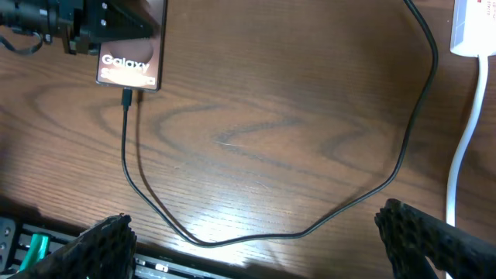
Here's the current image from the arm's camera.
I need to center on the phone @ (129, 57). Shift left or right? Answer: left
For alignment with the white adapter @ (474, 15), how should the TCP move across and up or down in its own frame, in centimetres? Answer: right: 27 / up: 8
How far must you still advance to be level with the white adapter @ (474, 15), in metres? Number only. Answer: 0.26
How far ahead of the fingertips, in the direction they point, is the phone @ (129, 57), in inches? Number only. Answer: 11
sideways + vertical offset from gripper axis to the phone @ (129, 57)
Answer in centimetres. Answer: left: 16 / up: 3
